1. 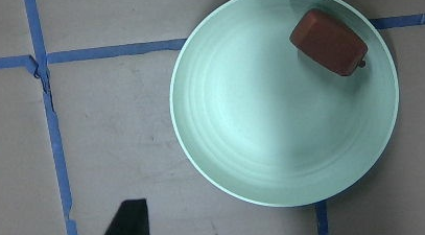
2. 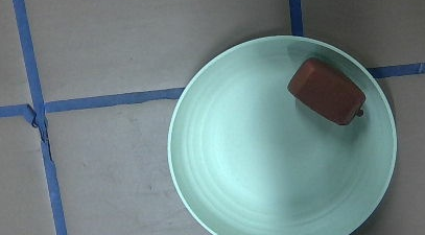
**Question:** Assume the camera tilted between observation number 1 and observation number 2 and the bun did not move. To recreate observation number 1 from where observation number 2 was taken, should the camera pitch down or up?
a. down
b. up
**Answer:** a.

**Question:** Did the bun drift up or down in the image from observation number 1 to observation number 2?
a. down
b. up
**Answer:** a.

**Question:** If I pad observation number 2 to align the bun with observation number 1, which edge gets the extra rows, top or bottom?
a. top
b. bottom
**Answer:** b.

